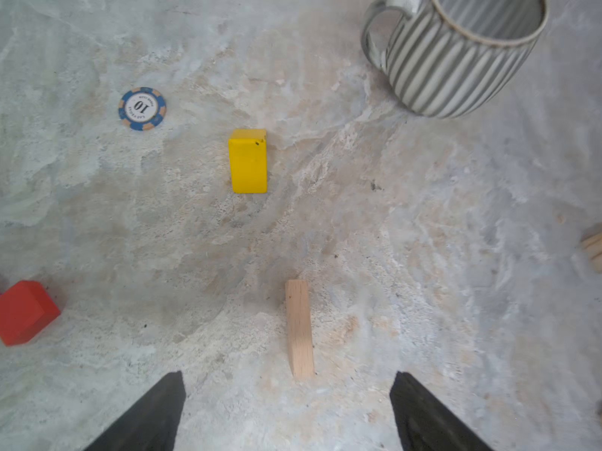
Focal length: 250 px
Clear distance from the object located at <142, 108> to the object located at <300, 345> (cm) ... 17.5
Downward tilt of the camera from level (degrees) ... 73
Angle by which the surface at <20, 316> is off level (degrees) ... 1
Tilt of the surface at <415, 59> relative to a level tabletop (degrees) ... 83
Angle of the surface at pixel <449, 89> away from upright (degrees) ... 7
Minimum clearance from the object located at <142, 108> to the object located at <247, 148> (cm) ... 7.1
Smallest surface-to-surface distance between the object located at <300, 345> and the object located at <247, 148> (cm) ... 7.6
